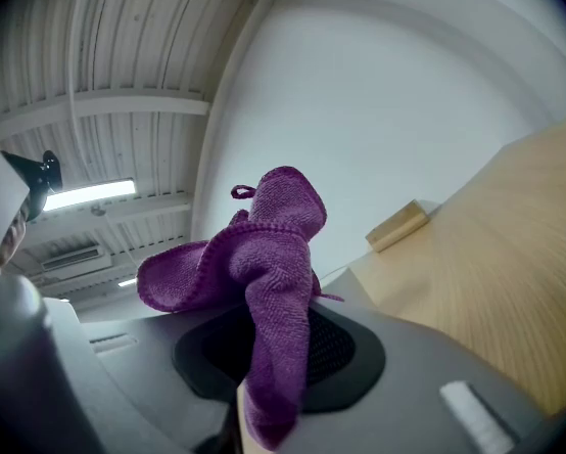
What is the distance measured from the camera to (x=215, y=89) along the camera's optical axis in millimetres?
1106

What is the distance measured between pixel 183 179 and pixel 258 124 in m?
1.816

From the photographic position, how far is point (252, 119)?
1.017m

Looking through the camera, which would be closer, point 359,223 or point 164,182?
point 359,223

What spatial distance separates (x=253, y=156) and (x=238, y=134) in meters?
0.314

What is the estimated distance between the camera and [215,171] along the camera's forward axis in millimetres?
1629

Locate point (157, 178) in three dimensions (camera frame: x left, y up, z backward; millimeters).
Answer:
(1832, 691, -1847)

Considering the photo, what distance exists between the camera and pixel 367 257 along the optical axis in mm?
596

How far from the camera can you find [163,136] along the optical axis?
1425 mm

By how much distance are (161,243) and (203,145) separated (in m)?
2.663

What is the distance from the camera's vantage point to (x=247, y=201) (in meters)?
1.312

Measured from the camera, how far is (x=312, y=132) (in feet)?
2.394

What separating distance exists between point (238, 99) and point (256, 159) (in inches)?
24.40

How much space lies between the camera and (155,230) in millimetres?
2622

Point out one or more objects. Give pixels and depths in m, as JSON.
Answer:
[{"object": "cloth", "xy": [267, 271], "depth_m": 0.074}]

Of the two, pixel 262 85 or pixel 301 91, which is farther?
pixel 262 85

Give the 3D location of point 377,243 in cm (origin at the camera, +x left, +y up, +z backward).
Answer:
(-34.7, -6.4, -51.8)

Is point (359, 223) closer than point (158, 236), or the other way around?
point (359, 223)
